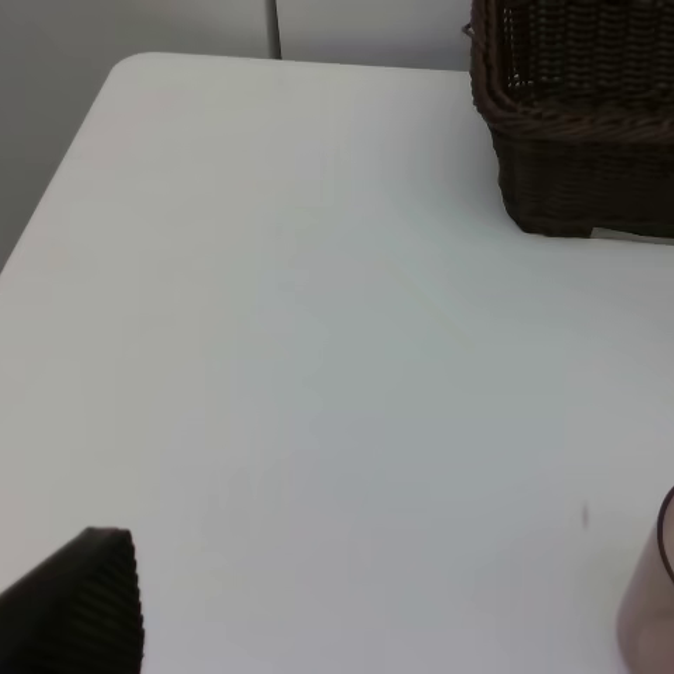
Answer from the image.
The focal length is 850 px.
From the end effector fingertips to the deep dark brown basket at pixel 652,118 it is three hundred eighty-four millimetres.
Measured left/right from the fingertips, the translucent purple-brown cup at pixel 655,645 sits ninety-seven millimetres to the right.
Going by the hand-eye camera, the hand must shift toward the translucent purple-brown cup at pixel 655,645 down.
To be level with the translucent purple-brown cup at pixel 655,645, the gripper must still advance one hundred fifty-one millimetres.
